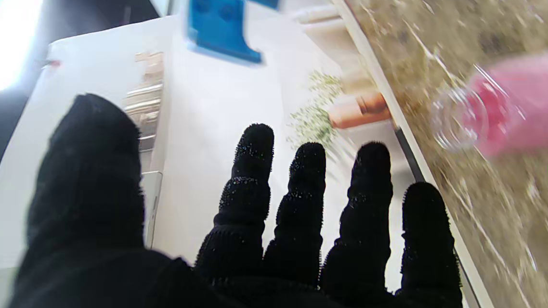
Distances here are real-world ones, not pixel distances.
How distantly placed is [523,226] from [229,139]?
0.626m

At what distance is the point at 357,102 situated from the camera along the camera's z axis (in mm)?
752

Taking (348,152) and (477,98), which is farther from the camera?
(348,152)

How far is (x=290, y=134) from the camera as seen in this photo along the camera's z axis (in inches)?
29.12

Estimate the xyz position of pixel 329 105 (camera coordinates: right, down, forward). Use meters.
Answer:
(0.160, -0.141, 0.763)

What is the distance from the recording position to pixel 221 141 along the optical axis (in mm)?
760

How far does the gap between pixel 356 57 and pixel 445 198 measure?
530mm

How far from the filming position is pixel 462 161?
406mm

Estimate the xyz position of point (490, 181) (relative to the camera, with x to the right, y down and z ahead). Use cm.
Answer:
(29.0, 3.7, 35.4)

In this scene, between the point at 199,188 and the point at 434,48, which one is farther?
the point at 199,188

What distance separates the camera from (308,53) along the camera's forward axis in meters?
0.881

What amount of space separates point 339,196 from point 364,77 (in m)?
0.381

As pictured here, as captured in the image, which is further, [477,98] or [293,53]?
[293,53]

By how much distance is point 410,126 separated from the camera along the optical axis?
21.73 inches

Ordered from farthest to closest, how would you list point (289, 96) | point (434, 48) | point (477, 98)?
point (289, 96) > point (434, 48) > point (477, 98)

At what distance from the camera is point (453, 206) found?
1.490 ft

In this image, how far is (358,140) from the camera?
0.696 meters

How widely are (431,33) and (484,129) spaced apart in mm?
297

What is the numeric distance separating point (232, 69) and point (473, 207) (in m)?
0.756

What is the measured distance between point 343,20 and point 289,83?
0.274 m

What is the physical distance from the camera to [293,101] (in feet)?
2.588

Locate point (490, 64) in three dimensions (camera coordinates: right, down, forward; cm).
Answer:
(25.7, -10.7, 31.3)

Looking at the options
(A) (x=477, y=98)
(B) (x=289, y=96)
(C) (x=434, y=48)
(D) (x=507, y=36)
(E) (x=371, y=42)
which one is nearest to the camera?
(A) (x=477, y=98)
